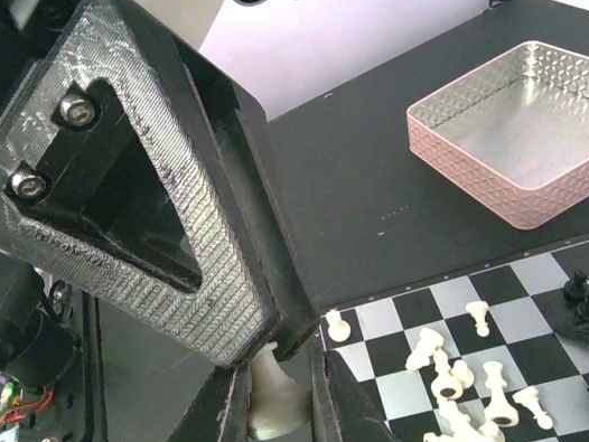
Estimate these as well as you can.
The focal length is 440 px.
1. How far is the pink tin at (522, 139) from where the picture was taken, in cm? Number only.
46.5
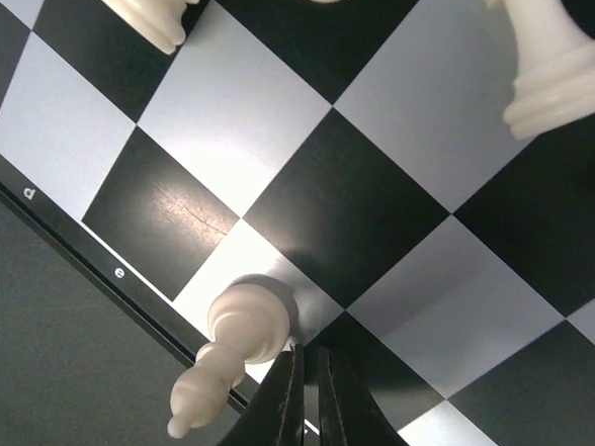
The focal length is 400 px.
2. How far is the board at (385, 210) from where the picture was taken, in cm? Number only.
8.1
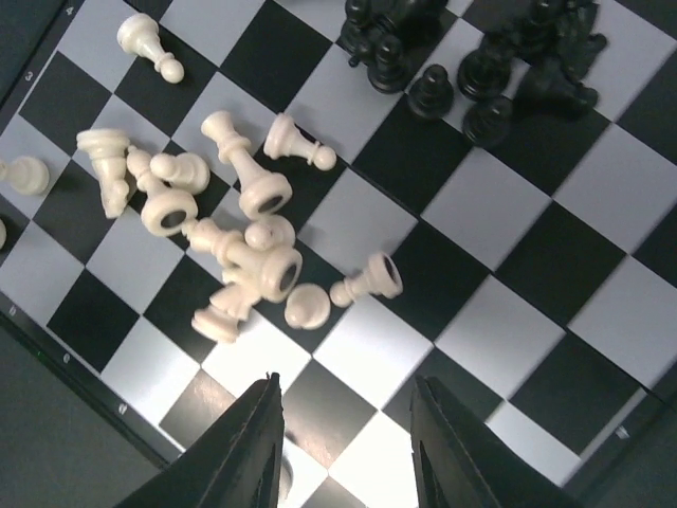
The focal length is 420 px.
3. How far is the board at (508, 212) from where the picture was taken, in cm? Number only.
14.2
